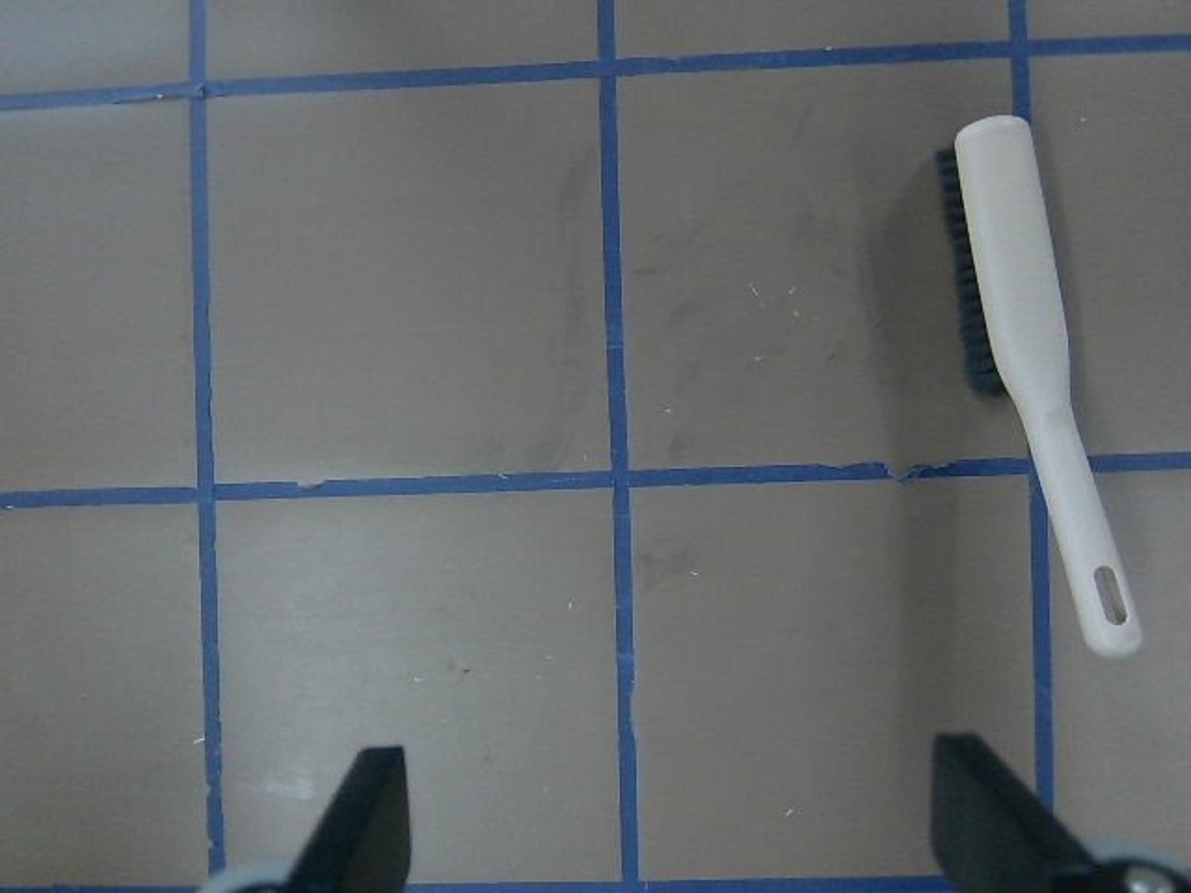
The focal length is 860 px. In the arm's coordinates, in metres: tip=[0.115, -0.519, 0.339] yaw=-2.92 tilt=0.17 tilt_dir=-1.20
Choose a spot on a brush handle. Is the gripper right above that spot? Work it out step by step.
Brush handle: pixel (1098, 581)
Spot straight below the gripper: (642, 587)
Offset right in the picture ≈ 0.217 m
Offset up in the picture ≈ 0.006 m
Picture right, in the arm's axes = (cos(yaw), sin(yaw)) = (cos(-2.92), sin(-2.92)) = (-0.976, -0.220)
Picture up, in the arm's axes = (-sin(yaw), cos(yaw)) = (0.220, -0.976)
Move = offset right × picture right + offset up × picture up = 0.217 × (-0.976, -0.220) + 0.006 × (0.220, -0.976) = (-0.210, -0.054) m
New position = tip + move = (0.115, -0.519) + (-0.210, -0.054) = (-0.095, -0.573) m
Distance to move = √((-0.210)² + (-0.054)²) = 0.217 m
Lined up (within 0.02 m)? 0.217 ≥ 0.02, so no
